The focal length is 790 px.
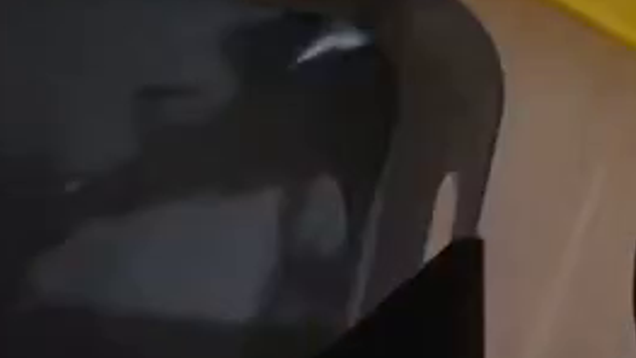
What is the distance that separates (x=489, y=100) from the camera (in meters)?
0.234

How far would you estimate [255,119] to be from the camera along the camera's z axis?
23.1 centimetres

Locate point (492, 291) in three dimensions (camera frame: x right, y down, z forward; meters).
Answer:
(0.055, 0.036, 0.246)

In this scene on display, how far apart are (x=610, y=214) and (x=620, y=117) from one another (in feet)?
0.105

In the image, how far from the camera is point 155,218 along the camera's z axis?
0.771 feet

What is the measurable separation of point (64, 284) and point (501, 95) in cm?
13.5

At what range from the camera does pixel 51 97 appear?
22.7cm

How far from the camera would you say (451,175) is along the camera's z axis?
0.781 ft

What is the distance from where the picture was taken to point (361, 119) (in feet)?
0.765

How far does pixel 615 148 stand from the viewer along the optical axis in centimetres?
24.0

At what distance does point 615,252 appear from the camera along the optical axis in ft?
0.810

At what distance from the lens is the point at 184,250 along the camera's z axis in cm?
23.7

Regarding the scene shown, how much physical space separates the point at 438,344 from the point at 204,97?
6.58 inches

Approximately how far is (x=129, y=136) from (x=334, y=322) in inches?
3.15

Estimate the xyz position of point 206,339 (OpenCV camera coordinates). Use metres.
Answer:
(-0.031, 0.046, 0.243)

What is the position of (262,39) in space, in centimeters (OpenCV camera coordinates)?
(-1.5, -3.9, 22.7)

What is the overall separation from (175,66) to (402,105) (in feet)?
0.210

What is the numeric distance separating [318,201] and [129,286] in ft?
0.186
